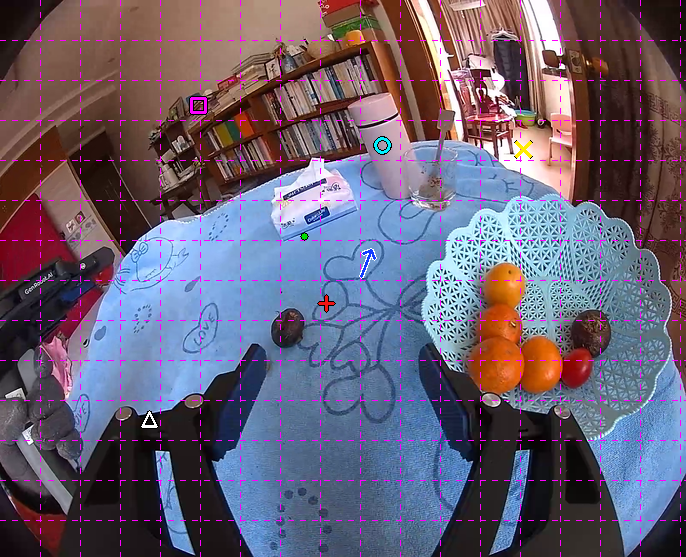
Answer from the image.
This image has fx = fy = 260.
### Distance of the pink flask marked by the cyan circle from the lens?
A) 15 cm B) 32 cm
B) 32 cm

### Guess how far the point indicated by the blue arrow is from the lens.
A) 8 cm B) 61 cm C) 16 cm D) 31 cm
D) 31 cm

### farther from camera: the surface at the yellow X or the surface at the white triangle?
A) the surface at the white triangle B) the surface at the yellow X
B) the surface at the yellow X

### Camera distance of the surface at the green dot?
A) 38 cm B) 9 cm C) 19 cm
A) 38 cm

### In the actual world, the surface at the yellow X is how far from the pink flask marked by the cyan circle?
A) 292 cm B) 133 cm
A) 292 cm

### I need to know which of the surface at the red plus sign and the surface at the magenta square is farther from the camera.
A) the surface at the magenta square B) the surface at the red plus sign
A) the surface at the magenta square

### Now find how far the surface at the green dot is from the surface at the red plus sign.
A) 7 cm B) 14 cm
B) 14 cm

